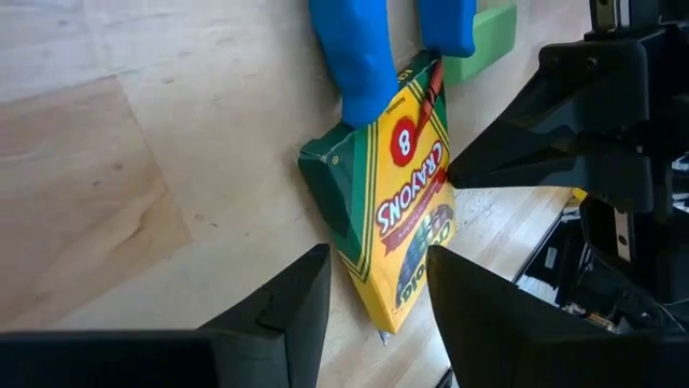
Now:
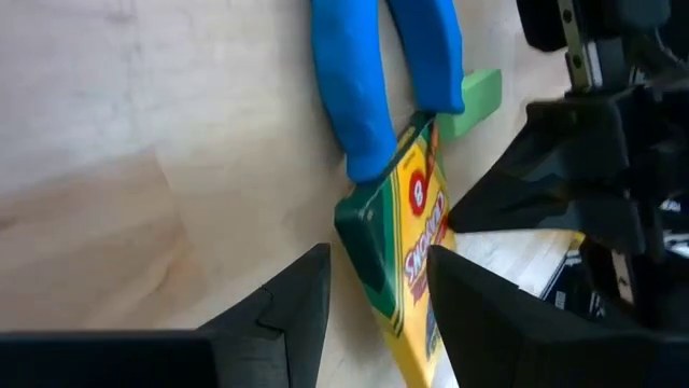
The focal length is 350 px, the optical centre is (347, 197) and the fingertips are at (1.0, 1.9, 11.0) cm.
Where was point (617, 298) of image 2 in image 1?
[614, 256]
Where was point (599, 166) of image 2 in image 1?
[616, 118]
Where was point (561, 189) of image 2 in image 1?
[570, 142]
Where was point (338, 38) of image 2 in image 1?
out of view
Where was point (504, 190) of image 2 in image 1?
[509, 142]
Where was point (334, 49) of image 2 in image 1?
out of view
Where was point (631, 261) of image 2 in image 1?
[633, 220]
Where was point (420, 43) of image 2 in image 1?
out of view
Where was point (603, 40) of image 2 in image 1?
out of view
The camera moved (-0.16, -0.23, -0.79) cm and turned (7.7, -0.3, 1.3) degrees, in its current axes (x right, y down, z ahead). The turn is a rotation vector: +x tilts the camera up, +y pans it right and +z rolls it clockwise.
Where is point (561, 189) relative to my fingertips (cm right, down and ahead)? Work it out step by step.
Match in image 1: (570, 142)
Lens distortion: small
With the camera's turn undone = (570, 142) rotated by (-7.7, 0.3, -1.3) degrees = (569, 184)
Shift in x = 569 - 561 = 8 px, too small to triangulate
Estimated depth ≈ 16.9 cm
Right of the camera = (x - centre x) · depth / focal length = (561 - 347) · 16.9 / 350 = 10.3 cm
Down from the camera = (y - centre y) · depth / focal length = (189 - 197) · 16.9 / 350 = -0.4 cm
Offset = (right, down, depth) - fingertips = (10.3, -0.4, 16.9) - (1.0, 1.9, 11.0) = (9.3, -2.3, 5.9) cm
Between the fingers? no
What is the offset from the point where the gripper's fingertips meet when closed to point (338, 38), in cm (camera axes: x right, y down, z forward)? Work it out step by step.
Match in image 1: out of view, so can't triangulate
Estimated depth ≈ 9.7 cm
Right of the camera = (x - centre x) · depth / focal length = (338 - 347) · 9.7 / 350 = -0.2 cm
Down from the camera = (y - centre y) · depth / focal length = (38 - 197) · 9.7 / 350 = -4.4 cm
Offset = (right, down, depth) - fingertips = (-0.2, -4.4, 9.7) - (1.0, 1.9, 11.0) = (-1.2, -6.3, -1.3) cm
Between the fingers? no
